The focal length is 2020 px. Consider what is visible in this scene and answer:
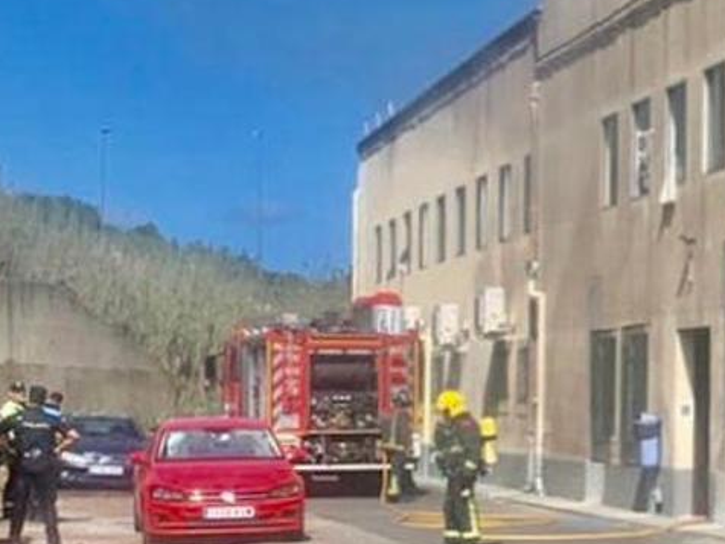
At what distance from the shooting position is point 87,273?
6604 cm

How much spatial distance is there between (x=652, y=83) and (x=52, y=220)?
134ft

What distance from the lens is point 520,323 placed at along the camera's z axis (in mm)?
38480

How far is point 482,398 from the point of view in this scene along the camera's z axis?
41.4 metres

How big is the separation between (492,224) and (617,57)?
30.2 feet

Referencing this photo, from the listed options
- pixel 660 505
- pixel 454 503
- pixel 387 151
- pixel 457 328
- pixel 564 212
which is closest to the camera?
pixel 454 503

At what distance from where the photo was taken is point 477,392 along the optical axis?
41.9 meters

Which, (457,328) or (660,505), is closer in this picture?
(660,505)

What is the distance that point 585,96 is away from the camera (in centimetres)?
3405

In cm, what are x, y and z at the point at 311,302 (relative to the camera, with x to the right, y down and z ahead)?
(-190, 113, 7506)

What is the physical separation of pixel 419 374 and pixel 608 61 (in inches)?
254

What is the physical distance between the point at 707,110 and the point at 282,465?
8.66m

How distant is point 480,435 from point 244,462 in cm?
278

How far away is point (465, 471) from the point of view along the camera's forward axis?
2250 cm

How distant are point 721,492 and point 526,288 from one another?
1149 cm

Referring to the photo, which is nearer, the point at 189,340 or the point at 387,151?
the point at 387,151

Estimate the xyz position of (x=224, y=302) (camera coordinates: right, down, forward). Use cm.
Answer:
(-461, 102, 6746)

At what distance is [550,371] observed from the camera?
36.1 meters

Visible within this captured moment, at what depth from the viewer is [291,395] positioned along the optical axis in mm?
33600

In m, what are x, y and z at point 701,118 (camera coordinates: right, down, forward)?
(4.76, -2.16, 28.33)

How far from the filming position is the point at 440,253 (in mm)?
46426

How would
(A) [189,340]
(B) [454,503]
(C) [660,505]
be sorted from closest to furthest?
(B) [454,503], (C) [660,505], (A) [189,340]
